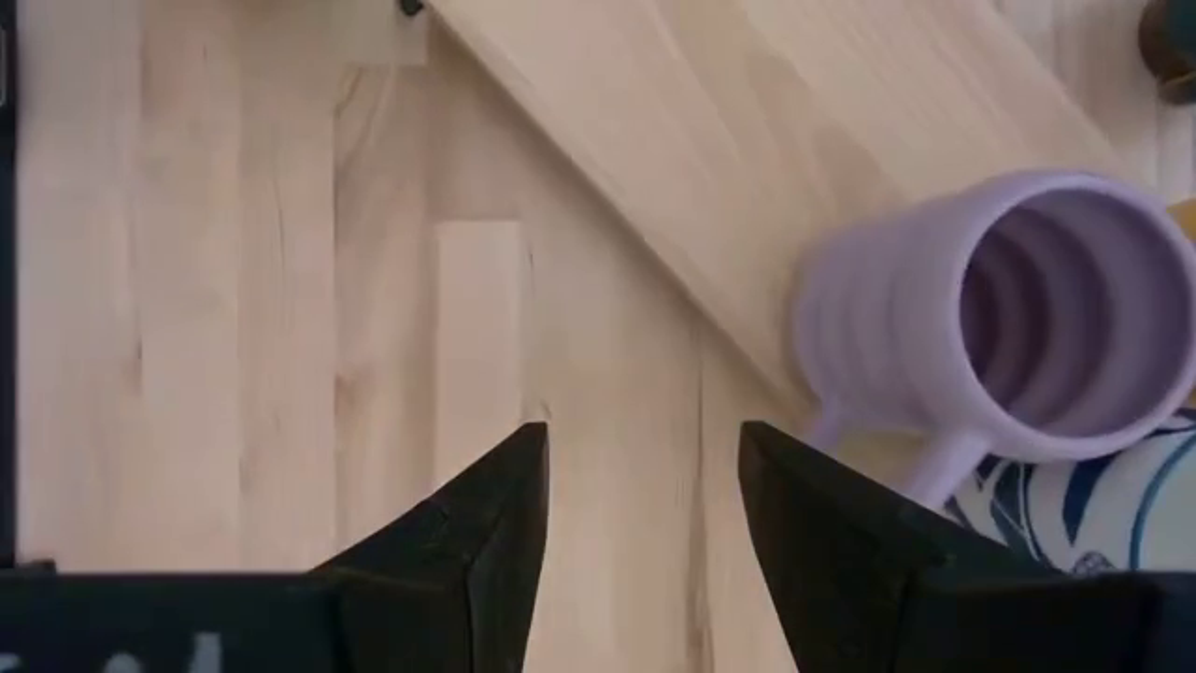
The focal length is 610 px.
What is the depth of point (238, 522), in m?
0.29
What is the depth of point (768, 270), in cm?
27.1
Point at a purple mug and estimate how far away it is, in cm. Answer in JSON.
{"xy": [995, 315], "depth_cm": 23.9}
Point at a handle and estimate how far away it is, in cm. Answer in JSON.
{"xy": [957, 449], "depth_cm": 17.3}
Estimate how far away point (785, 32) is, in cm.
27.1
